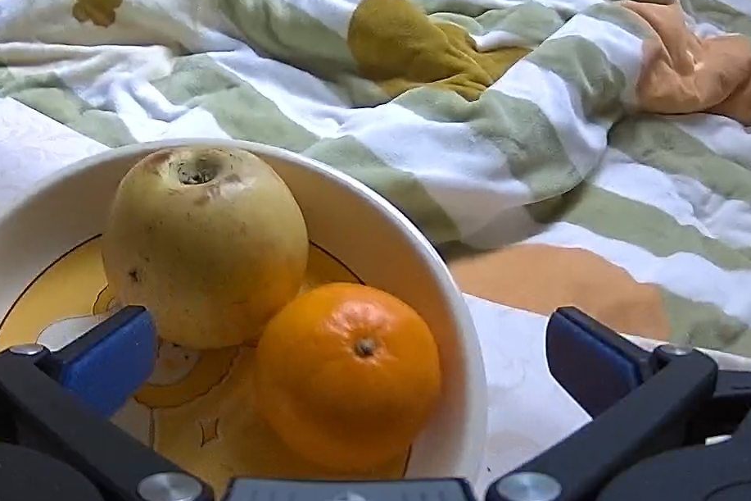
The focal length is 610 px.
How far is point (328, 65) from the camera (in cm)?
61.8
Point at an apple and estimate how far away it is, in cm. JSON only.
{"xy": [204, 242], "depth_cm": 18.2}
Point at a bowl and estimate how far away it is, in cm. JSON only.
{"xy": [31, 279], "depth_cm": 22.1}
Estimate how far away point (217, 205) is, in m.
0.187
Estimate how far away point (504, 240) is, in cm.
47.1
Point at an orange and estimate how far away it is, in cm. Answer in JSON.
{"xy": [345, 367], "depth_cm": 16.5}
